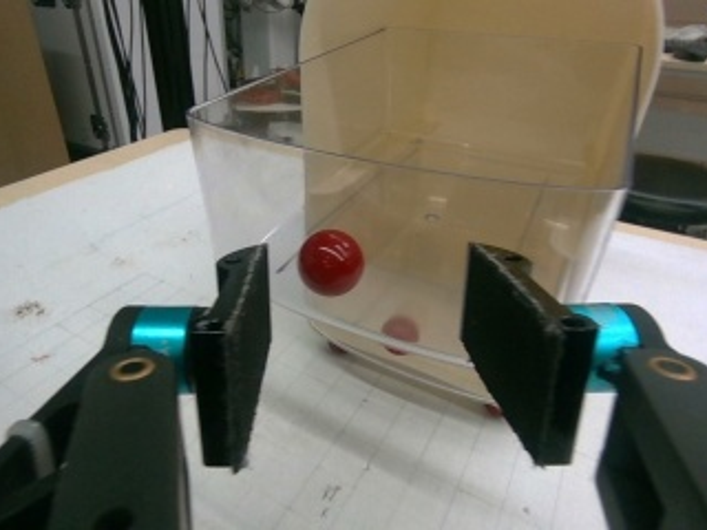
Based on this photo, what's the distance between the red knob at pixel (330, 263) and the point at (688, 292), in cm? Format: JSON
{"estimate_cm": 34.2}

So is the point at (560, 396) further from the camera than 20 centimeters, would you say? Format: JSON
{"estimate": false}

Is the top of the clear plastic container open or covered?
Open at the top

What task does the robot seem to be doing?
The gripper seems to be lining up with a ball at the clear container, perhaps to grasp it.

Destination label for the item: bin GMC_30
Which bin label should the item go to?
GMC_30

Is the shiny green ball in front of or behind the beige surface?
The shiny ball is red, not green, and it is in front of the beige surface.

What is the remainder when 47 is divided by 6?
The remainder is 5, because 6 times 7 is 42 and 47 minus 42 is 5.

